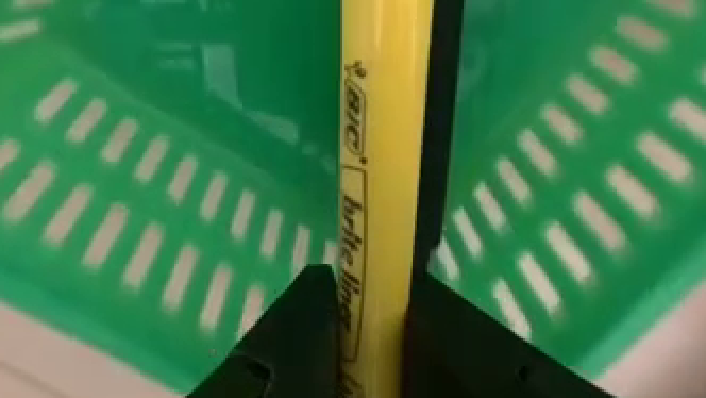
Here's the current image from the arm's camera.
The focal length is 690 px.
- What's the depth of the open green bin near (35,181) in this frame? Reply in plain English. Don't guess: give 'null' if it isn't shown.
- 10.9 cm.
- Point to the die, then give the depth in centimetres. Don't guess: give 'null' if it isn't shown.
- null
- Please identify which of the yellow pen and the spot at pixel (628,316) is nearest the camera. Reply in plain English. Don't guess: give 'null' if it isn't shown.
- Closer: the yellow pen
